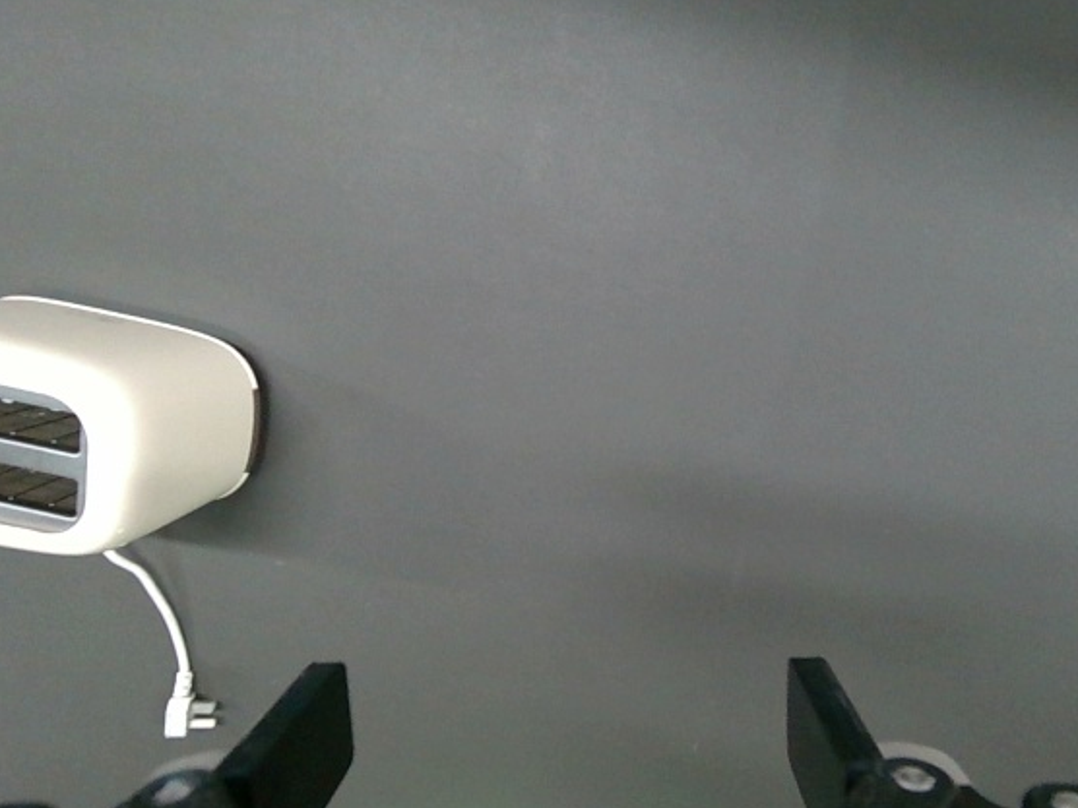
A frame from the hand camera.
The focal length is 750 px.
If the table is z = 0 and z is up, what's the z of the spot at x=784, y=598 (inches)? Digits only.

0.0

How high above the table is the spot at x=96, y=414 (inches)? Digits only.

6.5

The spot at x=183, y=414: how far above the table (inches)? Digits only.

4.2

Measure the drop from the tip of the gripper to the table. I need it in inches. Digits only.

17.2

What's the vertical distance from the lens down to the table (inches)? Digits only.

23.0

